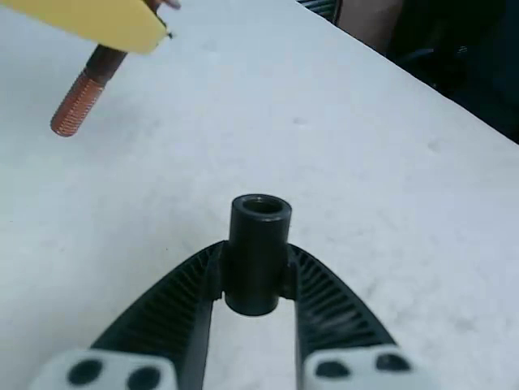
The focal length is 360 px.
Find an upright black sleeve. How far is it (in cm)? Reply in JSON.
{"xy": [259, 249], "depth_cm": 10.7}
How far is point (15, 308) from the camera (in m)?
0.195
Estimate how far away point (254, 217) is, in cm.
10.7
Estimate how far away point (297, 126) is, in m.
0.355
